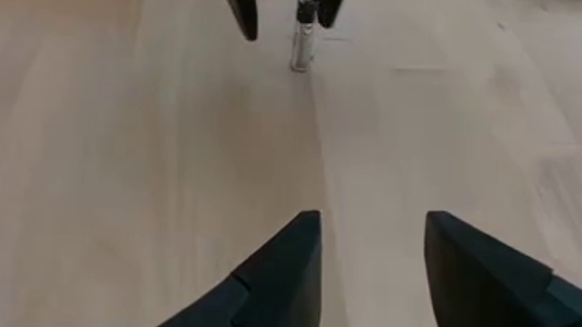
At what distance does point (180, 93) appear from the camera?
0.822 ft

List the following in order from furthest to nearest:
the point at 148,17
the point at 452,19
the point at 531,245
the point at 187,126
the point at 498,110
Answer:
the point at 452,19, the point at 148,17, the point at 498,110, the point at 187,126, the point at 531,245

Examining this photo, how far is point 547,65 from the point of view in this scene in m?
0.297

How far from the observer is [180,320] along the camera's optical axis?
6.3 centimetres

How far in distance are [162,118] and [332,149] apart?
8.1 cm

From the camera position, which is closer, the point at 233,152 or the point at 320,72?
the point at 233,152

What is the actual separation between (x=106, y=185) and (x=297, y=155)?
0.082 m

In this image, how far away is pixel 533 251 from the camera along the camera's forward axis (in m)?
0.210

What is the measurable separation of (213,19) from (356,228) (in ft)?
0.514

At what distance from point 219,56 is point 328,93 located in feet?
0.205

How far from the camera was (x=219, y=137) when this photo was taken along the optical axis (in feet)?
0.771

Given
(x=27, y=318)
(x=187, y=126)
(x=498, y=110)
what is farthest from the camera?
(x=498, y=110)

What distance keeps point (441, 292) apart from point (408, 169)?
0.145 m

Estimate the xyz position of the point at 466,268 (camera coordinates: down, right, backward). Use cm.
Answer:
(1.7, 2.8, -8.0)

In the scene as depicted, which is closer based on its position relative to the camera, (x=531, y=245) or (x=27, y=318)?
(x=27, y=318)

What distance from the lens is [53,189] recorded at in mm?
208

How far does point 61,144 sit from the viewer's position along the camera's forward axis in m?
0.224

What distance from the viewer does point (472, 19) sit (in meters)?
0.322

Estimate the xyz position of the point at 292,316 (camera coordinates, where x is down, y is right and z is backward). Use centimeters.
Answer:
(2.0, 0.0, -6.8)

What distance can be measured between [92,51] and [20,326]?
145 mm

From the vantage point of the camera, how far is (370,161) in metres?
0.234

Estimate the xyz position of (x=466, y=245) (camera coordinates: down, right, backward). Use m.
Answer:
(0.014, 0.030, -0.084)
